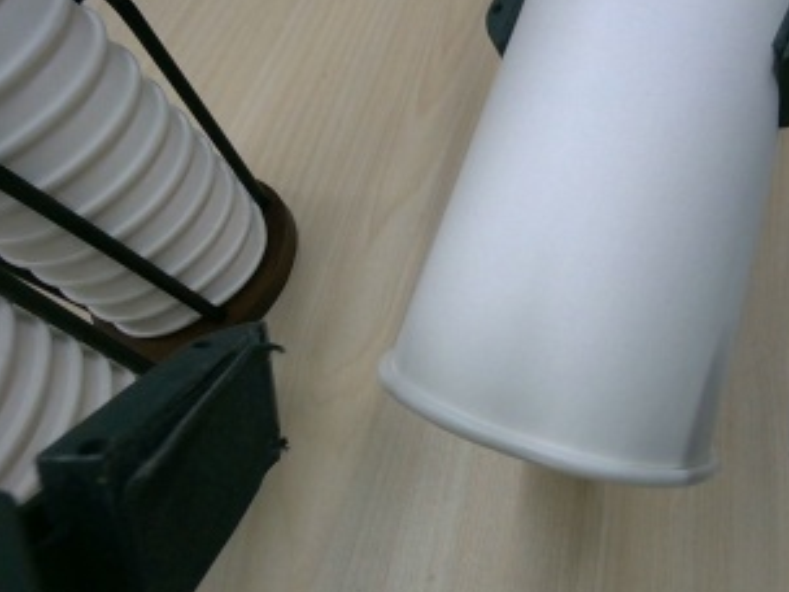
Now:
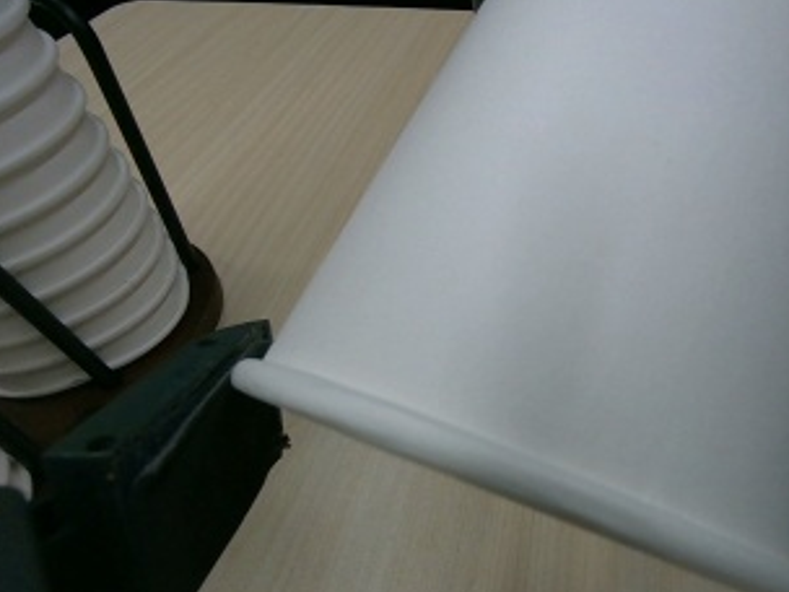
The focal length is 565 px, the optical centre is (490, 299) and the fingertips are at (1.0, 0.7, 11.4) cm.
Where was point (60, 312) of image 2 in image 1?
[166, 265]
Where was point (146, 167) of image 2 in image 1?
[205, 119]
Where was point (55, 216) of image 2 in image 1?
[140, 186]
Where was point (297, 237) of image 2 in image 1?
[352, 159]
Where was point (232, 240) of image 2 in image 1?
[295, 169]
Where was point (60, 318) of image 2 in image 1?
[167, 270]
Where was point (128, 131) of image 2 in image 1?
[179, 84]
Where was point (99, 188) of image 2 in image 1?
[171, 150]
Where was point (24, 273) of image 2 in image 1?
[129, 239]
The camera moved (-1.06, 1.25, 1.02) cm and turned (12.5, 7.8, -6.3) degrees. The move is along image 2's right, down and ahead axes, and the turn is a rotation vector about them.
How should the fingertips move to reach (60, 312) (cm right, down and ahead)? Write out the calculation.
Same point in image 1: (166, 265)
Lens distortion: small
Corrected for the turn = (166, 265) rotated by (-12.5, -7.8, 6.3) degrees = (52, 348)
Disparity in y = 348 − 312 = 36 px
Pixels from centre = 348 − 299 = 49 px
Depth = (focal length × move down − pixels from centre × move ahead) ÷ disparity = (565 × 1.25 − 49 × 1.02) ÷ 36 = (706.25 − 49.98) ÷ 36 = 656.27 ÷ 36 = 18.2 cm
Right of the camera = (x − centre x) × depth ÷ focal length = (60 − 490) × 18.2 ÷ 565 = -13.9 cm
Down from the camera = (y − centre y) × depth ÷ focal length = (312 − 299) × 18.2 ÷ 565 = 0.4 cm
From the fingertips = (right, down, depth) − fingertips = (-13.9, 0.4, 18.2) − (1.0, 0.7, 11.4) = (-14.9, -0.3, 6.8) cm
Between the fingers? no
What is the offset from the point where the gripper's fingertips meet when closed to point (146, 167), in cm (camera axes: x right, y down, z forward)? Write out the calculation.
Same point in image 1: (205, 119)
Lens distortion: small
Corrected for the turn = (205, 119) rotated by (-12.5, -7.8, 6.3) degrees = (135, 204)
Disparity in y = 204 − 167 = 37 px
Pixels from centre = 204 − 299 = -95 px
Depth = (focal length × move down − pixels from centre × move ahead) ÷ disparity = (565 × 1.25 − (-95) × 1.02) ÷ 37 = (706.25 − (-96.9)) ÷ 37 = 803.15 ÷ 37 = 21.7 cm
Right of the camera = (x − centre x) × depth ÷ focal length = (146 − 490) × 21.7 ÷ 565 = -13.2 cm
Down from the camera = (y − centre y) × depth ÷ focal length = (167 − 299) × 21.7 ÷ 565 = -5.1 cm
From the fingertips = (right, down, depth) − fingertips = (-13.2, -5.1, 21.7) − (1.0, 0.7, 11.4) = (-14.2, -5.8, 10.3) cm
Between the fingers? no
